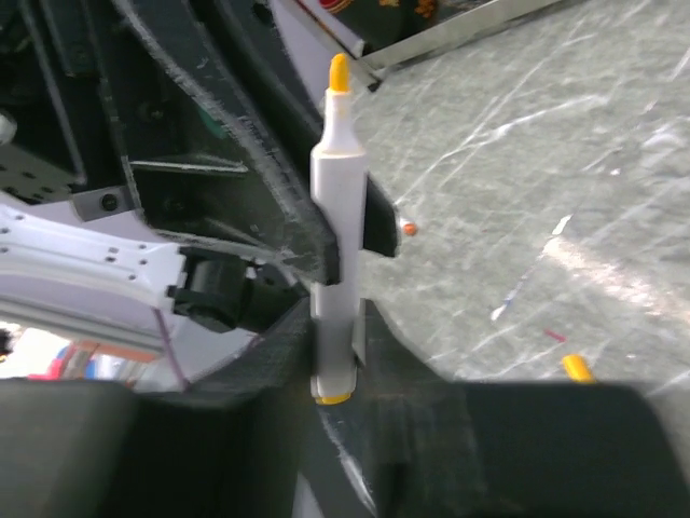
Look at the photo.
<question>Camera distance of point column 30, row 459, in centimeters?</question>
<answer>about 3.1 centimeters</answer>
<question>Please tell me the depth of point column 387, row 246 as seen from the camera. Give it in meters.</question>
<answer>about 0.119 meters</answer>
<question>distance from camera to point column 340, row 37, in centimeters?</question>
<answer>about 61.4 centimeters</answer>
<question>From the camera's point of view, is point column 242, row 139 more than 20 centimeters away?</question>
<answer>nope</answer>
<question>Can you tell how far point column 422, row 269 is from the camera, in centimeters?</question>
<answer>about 41.6 centimeters</answer>
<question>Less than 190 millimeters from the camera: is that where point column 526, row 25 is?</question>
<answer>nope</answer>
